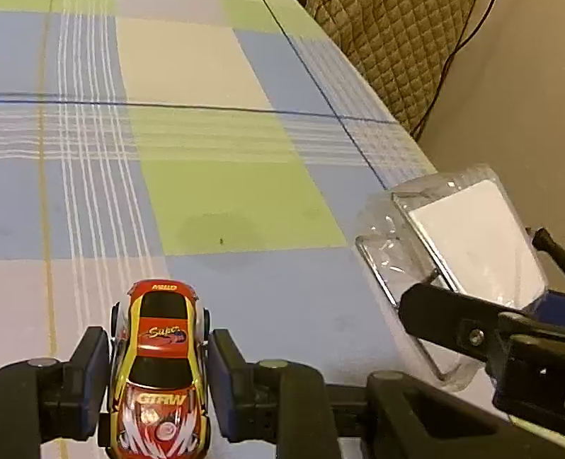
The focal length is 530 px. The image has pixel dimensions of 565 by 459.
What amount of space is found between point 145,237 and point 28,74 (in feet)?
0.70

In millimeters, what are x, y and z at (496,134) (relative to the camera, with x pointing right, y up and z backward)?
(450, 188, -1019)

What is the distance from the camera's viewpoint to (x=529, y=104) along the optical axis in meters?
0.94

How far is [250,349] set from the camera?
0.31m

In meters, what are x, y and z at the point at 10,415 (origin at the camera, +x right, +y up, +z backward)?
(-0.043, -0.031, -0.074)

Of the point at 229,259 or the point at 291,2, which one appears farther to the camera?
the point at 291,2

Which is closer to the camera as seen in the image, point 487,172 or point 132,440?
point 132,440

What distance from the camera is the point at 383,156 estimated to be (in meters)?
0.53

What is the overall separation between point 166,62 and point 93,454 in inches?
15.71

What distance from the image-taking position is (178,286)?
0.16 m

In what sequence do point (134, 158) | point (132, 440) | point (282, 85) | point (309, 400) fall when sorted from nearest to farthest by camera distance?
1. point (309, 400)
2. point (132, 440)
3. point (134, 158)
4. point (282, 85)

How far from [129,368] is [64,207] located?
0.23 m

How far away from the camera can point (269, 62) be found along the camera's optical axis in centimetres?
58.5

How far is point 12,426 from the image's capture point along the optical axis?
7.1 cm

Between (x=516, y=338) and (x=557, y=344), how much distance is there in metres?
0.01

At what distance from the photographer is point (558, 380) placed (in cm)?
11.1

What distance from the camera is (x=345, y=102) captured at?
580mm

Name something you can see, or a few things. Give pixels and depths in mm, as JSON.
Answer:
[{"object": "toy car", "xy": [158, 377], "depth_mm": 131}]
